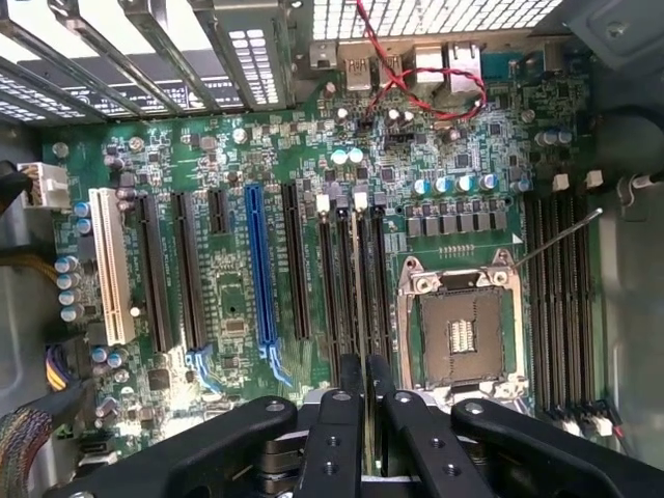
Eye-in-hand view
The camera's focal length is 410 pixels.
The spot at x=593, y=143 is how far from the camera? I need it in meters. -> Around 0.249 meters.
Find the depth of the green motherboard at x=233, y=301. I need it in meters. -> Around 0.242 meters.
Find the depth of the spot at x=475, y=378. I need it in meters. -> Around 0.250 meters.
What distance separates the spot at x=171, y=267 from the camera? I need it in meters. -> Around 0.238 meters.
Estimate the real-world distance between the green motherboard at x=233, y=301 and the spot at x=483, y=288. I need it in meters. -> Around 0.150 meters.
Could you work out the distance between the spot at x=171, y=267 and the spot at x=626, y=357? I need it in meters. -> Around 0.275 meters.
